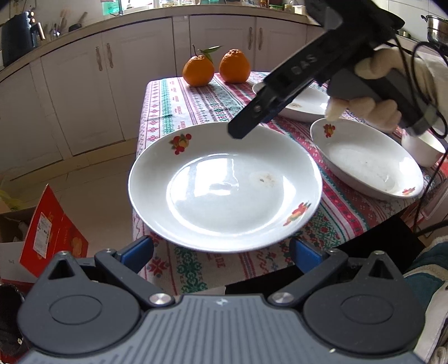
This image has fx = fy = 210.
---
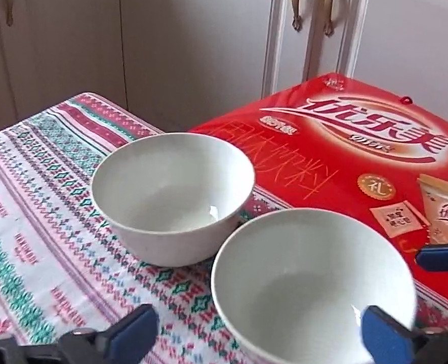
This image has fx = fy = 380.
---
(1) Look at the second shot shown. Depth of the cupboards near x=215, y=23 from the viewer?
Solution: Looks like 81.4 cm.
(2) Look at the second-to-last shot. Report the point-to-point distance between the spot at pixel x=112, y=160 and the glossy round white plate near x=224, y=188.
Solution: Best guess: 120.3 cm.
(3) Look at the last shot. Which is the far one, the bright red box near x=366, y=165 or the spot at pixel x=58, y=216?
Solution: The bright red box near x=366, y=165 is the farther one.
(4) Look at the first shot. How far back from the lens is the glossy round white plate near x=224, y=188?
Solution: Depth: 20.5 cm.
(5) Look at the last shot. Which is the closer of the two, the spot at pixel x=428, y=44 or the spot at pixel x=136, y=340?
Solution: The spot at pixel x=136, y=340 is closer.
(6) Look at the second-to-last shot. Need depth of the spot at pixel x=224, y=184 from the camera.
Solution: The depth is 20.9 cm.
